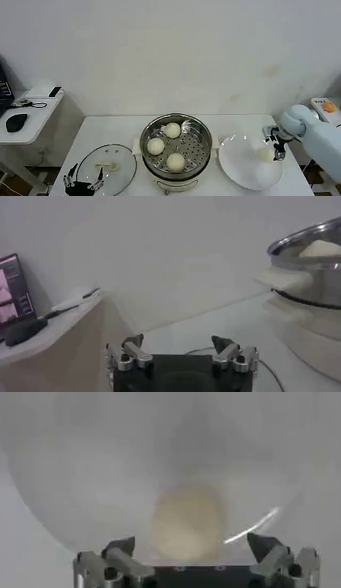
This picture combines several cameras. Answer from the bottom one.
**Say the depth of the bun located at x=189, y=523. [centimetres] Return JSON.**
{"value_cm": 32.0}

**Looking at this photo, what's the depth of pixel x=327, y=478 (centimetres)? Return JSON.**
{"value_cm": 34.2}

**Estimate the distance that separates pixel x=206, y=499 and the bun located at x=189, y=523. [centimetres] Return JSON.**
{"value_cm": 3.3}

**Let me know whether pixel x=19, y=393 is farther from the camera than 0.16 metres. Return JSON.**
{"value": true}

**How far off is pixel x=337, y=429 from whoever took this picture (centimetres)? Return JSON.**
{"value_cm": 32.6}

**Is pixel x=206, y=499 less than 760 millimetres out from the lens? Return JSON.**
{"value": true}

